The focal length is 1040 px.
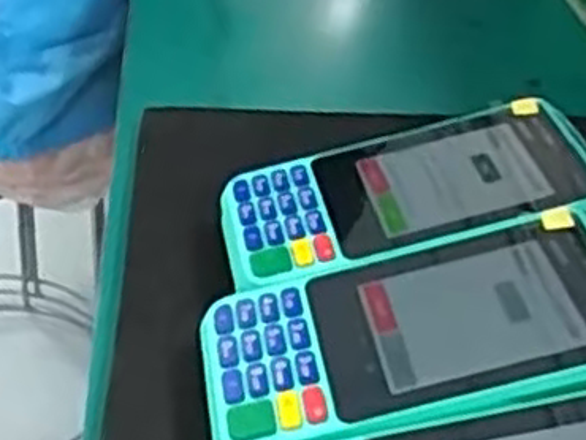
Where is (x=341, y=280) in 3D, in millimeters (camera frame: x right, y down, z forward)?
(17, 22, 386)

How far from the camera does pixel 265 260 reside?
1.324ft

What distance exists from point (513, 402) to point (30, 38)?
0.64 meters

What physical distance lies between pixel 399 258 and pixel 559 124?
0.333 ft

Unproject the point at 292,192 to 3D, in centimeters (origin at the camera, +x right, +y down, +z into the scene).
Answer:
(0.0, -1.2, 43.7)

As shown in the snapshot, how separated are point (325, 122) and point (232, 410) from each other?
9.53 inches

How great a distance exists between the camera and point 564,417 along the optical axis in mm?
319

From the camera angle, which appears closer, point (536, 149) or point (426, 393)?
point (426, 393)

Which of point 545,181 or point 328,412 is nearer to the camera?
point 328,412

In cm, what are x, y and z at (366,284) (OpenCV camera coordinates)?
(2.6, 2.3, 38.2)

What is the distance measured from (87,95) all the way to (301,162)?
49.2cm

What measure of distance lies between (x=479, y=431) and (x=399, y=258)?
0.273ft

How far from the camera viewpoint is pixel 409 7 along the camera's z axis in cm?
73.3

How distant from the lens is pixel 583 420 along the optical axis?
316 millimetres

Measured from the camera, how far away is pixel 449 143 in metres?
0.44

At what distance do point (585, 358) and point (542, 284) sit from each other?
3.6 cm

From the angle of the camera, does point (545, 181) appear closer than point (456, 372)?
No

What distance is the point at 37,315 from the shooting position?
5.166ft

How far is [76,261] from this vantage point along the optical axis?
148.8cm

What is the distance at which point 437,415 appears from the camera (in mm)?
328

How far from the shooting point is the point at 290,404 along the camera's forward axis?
1.127 feet

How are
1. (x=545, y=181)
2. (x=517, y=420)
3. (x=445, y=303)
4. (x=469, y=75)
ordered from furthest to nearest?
1. (x=469, y=75)
2. (x=545, y=181)
3. (x=445, y=303)
4. (x=517, y=420)

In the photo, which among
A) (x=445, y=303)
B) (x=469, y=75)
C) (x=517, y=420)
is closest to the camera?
(x=517, y=420)
